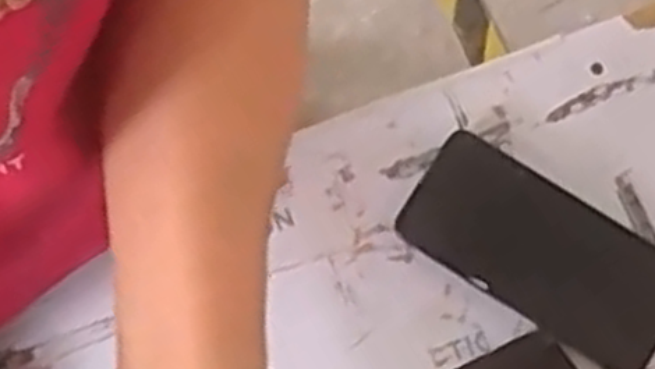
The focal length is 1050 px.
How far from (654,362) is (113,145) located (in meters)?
0.362

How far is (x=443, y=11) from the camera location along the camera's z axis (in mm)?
1558

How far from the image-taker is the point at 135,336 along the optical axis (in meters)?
0.394

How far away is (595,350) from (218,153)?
31.6cm

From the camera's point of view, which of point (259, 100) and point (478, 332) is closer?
point (259, 100)

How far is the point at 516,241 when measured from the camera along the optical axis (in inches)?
24.66

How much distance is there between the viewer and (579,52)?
0.663m

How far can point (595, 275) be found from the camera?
24.56 inches

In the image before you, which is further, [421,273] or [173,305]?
[421,273]

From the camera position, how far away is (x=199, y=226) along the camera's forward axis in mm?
386

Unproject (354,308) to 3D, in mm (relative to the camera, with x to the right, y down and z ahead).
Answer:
(16, 74, 630)

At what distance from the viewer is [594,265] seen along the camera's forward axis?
2.052ft

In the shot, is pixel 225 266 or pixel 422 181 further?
pixel 422 181

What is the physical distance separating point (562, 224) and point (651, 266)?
5.7 centimetres

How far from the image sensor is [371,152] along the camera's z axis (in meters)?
0.651

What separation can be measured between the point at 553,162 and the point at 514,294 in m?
0.086

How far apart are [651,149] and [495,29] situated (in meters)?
0.889

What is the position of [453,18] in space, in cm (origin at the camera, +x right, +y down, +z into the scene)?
(18.6, -24.4, 155.0)

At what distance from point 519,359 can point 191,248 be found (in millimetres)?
295

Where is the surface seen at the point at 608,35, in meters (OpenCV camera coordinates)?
(0.177, -0.094, 0.665)

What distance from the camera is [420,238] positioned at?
62.2cm
